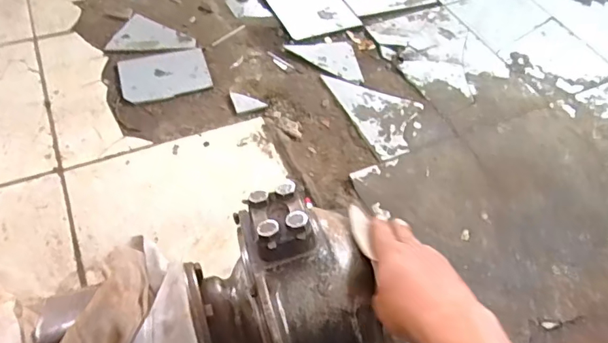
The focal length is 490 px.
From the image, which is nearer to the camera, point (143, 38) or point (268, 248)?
point (268, 248)

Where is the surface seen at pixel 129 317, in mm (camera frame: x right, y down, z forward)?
(-144, 120, 405)

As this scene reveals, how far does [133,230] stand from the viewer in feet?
2.750

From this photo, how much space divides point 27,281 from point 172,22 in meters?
0.638

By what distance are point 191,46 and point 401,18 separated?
50.1 centimetres

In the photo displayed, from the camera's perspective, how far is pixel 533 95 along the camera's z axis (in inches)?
42.10

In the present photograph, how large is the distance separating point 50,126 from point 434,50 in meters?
0.836

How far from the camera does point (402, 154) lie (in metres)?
0.962

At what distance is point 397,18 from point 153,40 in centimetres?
57.6

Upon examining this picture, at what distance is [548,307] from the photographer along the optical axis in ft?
2.619

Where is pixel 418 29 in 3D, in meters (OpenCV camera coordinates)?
(0.273, -0.337, 1.171)

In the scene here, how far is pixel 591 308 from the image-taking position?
0.806 metres

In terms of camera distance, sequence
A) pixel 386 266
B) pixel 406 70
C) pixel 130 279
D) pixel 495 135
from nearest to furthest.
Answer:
pixel 386 266 → pixel 130 279 → pixel 495 135 → pixel 406 70

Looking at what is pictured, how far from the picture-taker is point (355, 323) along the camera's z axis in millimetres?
419

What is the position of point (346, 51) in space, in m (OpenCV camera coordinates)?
(0.095, -0.271, 1.110)

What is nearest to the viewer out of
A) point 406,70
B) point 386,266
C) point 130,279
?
point 386,266

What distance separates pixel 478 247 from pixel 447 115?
0.301 m

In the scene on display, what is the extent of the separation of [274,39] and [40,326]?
861 millimetres

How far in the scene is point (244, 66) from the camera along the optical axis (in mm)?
1082

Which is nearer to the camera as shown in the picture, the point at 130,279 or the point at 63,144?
the point at 130,279

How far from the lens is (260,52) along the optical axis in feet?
3.639

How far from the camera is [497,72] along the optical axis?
1.101m

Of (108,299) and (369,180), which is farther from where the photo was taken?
(369,180)
